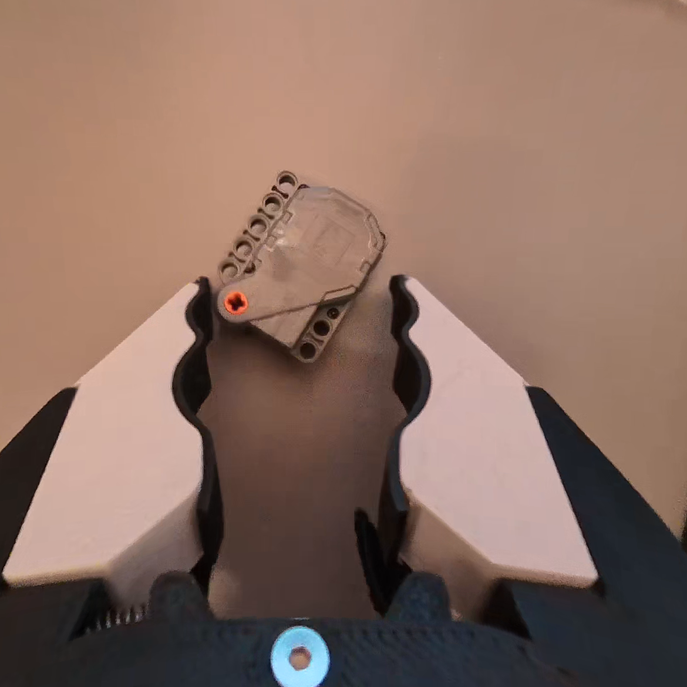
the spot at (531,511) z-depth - 7.2 cm
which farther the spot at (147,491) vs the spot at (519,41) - the spot at (519,41)
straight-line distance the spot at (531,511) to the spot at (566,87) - 16.5 cm
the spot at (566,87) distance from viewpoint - 17.6 cm
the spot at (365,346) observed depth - 15.9 cm
